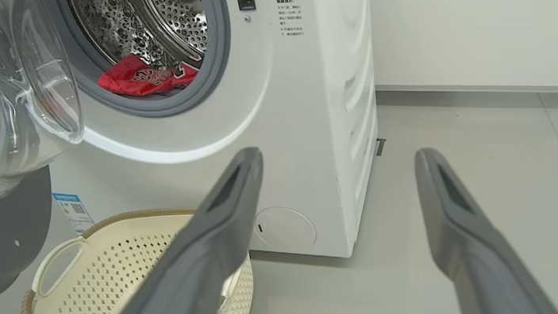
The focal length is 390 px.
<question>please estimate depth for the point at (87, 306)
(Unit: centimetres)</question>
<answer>Maybe 64.9 cm.</answer>
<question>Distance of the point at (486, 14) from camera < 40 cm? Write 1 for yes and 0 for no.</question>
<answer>0</answer>
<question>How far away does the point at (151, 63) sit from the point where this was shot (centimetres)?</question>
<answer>It's roughly 67.9 cm from the lens.</answer>
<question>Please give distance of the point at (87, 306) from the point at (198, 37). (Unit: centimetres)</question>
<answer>Around 46.7 cm.</answer>
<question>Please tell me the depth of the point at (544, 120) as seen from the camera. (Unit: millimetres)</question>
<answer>970 mm.</answer>
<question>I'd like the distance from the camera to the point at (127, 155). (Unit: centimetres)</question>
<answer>Somewhere near 67.8 cm.</answer>
